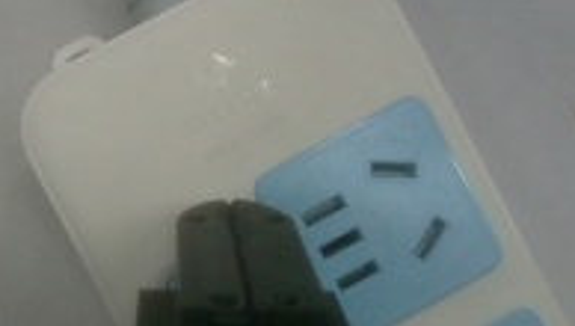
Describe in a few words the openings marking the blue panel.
Dark narrow slots at different angles
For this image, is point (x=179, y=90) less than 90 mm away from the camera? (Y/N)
N
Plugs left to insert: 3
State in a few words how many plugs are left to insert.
3 plugs
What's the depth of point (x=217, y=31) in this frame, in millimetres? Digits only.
114
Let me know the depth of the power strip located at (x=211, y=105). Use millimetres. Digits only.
112
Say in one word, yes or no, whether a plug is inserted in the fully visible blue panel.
No
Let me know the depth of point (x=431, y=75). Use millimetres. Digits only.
121
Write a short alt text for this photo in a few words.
Gripper over a white power strip
